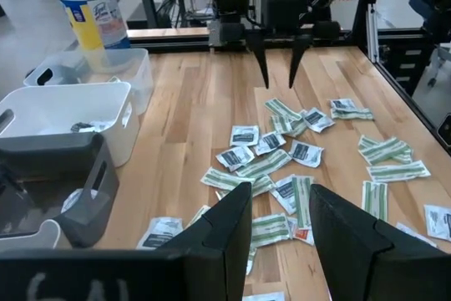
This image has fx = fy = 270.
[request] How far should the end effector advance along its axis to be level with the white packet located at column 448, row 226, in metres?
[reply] Roughly 0.204 m.
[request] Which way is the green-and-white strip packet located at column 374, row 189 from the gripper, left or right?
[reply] Right.
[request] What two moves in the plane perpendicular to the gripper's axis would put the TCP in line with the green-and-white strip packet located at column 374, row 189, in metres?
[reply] It's 0.158 m to the right and 0.132 m down.
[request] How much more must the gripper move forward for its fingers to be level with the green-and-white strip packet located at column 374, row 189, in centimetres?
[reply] 26.2 cm or so.
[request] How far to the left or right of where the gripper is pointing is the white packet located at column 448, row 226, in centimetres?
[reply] Looks like 23.8 cm to the right.
